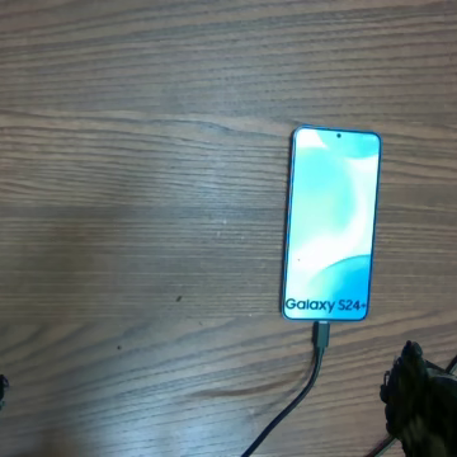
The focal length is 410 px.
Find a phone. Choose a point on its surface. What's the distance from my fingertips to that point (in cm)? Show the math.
Where the fingertips would meet: pixel (197, 375), depth: about 9.5 cm
Phone: pixel (334, 154), depth: about 33.4 cm
Ahead = object depth - fingertip depth = 33.4 - 9.5 = 23.9 cm
Right of the fingertips: about 10.8 cm
Down from the fingertips: about -9.4 cm
Total distance = sqrt(ahead^2 + right^2 + down^2) = sqrt(23.9^2 + 10.8^2 + (-9.4)^2) = 27.9 cm
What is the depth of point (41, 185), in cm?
31.4
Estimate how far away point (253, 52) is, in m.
0.328
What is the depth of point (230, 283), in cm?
33.9
